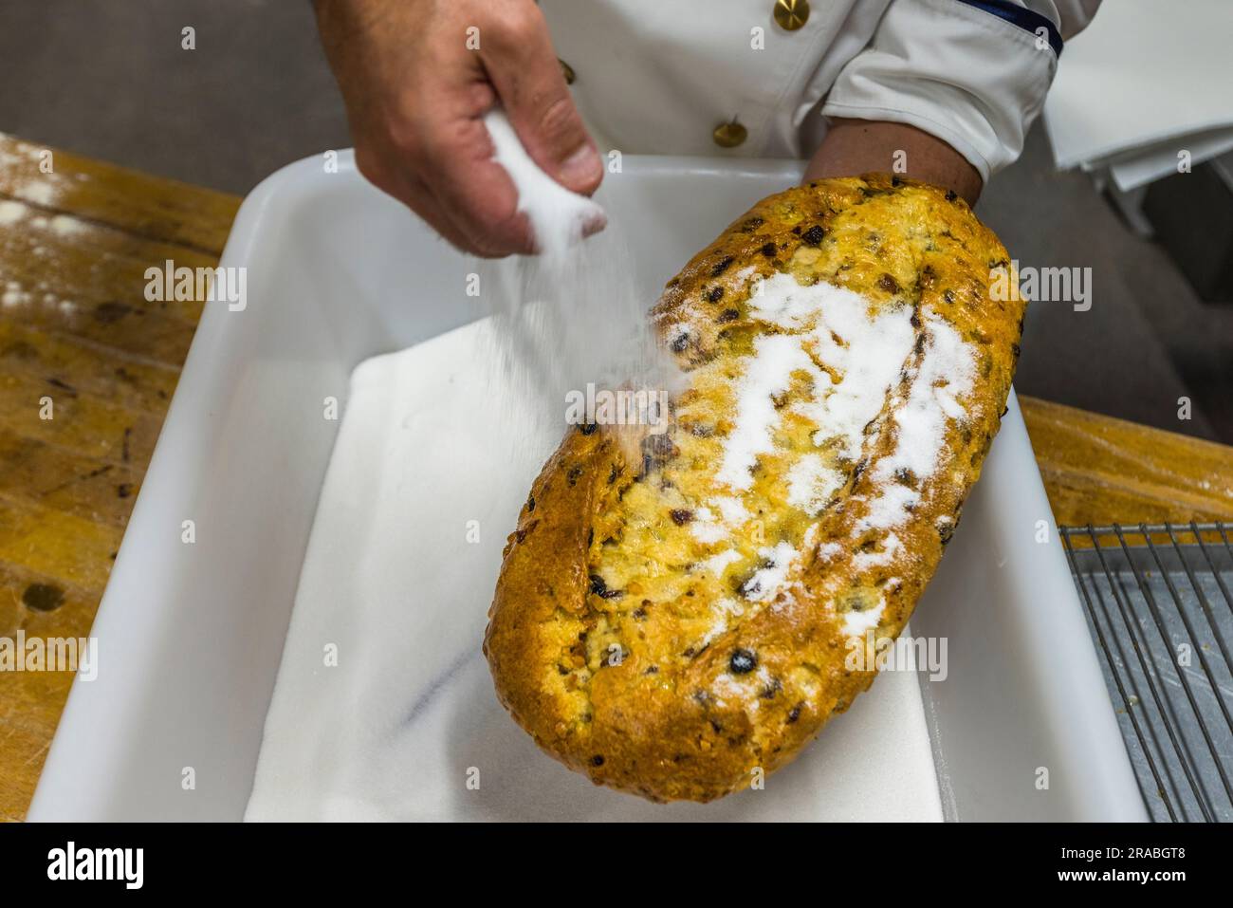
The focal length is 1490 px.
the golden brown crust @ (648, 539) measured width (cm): 15.4
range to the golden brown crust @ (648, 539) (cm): 60.2
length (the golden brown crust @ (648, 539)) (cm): 27.5
